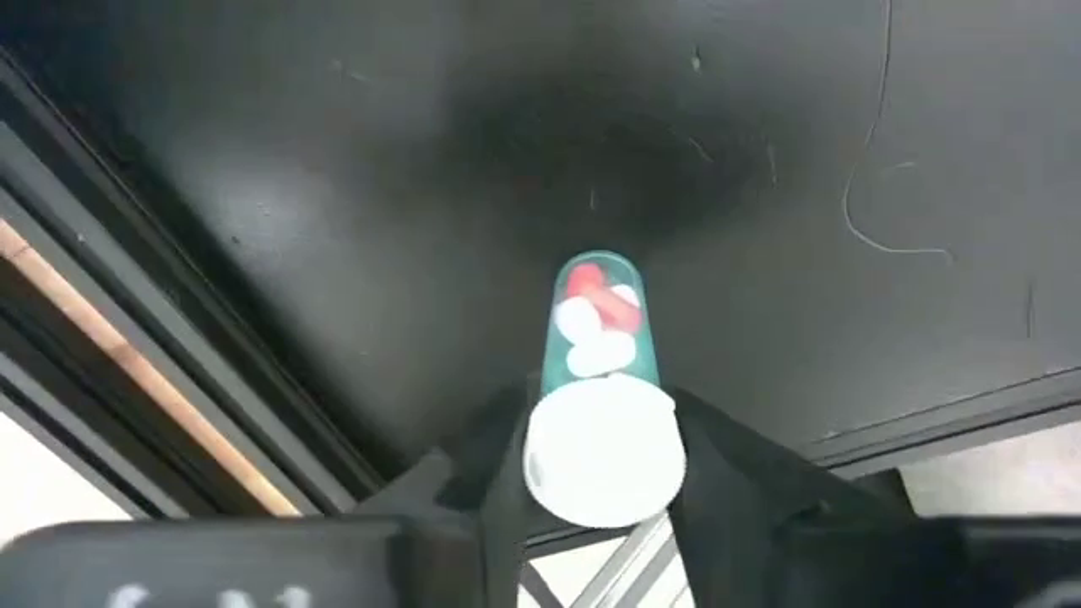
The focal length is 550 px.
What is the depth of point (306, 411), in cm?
16.8
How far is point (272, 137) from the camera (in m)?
0.13
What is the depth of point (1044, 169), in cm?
12.0
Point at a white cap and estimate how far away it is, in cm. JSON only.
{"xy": [605, 456], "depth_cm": 8.4}
